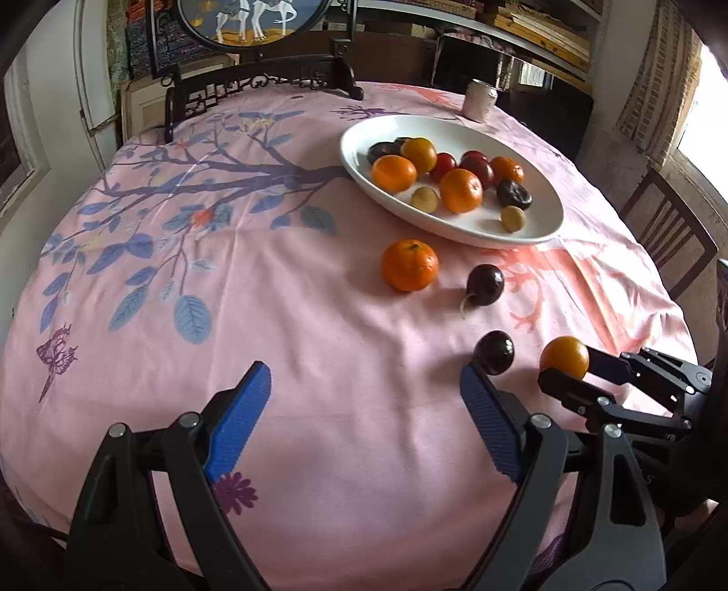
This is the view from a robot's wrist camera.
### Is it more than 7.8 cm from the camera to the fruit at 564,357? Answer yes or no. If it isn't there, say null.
yes

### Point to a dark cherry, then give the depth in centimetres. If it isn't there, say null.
495,347, 14.7 cm

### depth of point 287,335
16.3 cm

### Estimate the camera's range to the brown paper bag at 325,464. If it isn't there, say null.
null

